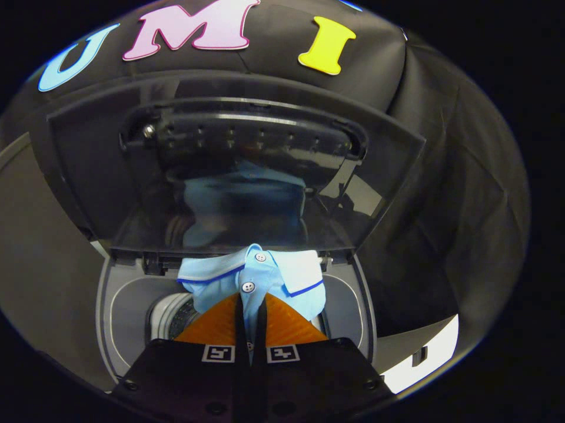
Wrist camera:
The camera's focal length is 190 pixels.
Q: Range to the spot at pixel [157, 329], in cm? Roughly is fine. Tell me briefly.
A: Looks like 19 cm.
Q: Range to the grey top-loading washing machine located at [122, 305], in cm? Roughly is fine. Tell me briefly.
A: Looks like 16 cm.
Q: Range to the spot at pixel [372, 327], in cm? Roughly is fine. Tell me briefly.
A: Looks like 21 cm.
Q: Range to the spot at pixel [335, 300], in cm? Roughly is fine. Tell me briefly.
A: Looks like 27 cm.
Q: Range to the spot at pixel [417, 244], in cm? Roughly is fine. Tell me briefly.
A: Looks like 58 cm.
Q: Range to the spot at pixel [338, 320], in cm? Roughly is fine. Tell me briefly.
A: Looks like 26 cm.
